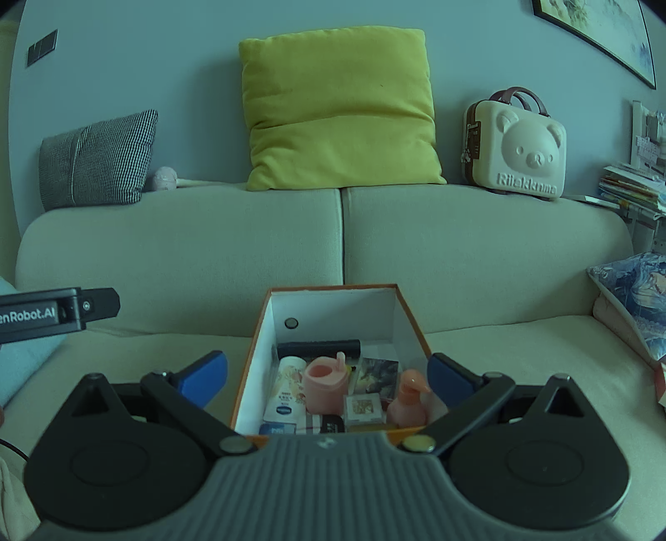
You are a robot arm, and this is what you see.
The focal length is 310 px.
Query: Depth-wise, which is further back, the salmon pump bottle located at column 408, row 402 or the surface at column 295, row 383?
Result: The surface at column 295, row 383
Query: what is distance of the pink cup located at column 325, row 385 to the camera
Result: 37.1 centimeters
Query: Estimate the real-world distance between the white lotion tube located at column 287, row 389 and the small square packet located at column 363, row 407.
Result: 12.7 centimeters
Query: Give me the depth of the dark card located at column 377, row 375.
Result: 42.9 centimeters
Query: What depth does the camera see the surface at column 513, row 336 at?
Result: 54.3 centimeters
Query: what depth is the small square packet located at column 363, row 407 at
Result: 34.8 centimeters
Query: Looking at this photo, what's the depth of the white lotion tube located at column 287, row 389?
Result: 43.0 centimeters
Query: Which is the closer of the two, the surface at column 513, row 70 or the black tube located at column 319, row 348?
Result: The black tube located at column 319, row 348
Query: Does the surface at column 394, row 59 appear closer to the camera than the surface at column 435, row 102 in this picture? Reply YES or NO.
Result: YES
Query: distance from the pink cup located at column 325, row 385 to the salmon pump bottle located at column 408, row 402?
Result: 10.4 centimeters
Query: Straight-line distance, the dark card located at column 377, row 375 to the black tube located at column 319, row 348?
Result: 10.3 centimeters
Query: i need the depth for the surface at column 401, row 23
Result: 57.2 centimeters
